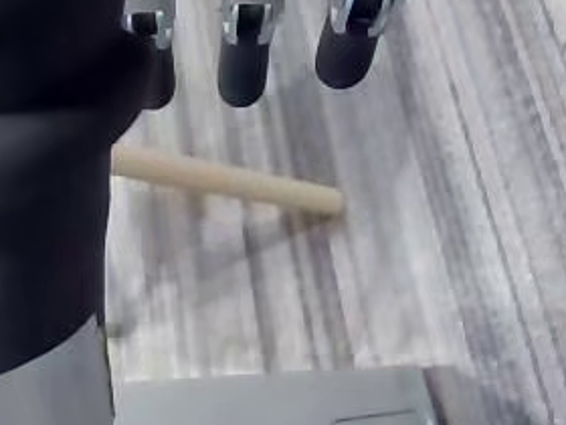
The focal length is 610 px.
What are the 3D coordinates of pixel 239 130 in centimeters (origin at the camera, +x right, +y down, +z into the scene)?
(-4.7, -9.0, 67.2)

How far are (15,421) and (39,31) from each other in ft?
0.127

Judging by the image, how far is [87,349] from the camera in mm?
62

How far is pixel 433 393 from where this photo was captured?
46.6 centimetres

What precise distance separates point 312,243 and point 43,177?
1.733 ft

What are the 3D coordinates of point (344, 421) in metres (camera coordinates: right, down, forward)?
(0.038, 0.133, 0.402)

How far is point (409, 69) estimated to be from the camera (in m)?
0.532

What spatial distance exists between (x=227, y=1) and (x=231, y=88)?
0.034 m

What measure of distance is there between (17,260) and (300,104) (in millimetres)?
572

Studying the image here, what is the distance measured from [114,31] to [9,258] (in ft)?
0.075

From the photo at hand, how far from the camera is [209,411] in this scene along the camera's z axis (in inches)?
13.25

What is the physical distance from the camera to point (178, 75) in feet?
2.476

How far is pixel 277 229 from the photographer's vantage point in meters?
0.612

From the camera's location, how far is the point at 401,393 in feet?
1.477

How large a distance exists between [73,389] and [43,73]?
0.033 m

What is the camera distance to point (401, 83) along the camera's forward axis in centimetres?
53.5

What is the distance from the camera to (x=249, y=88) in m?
0.186

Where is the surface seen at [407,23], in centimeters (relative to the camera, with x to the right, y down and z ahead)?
(10.1, -15.7, 53.7)
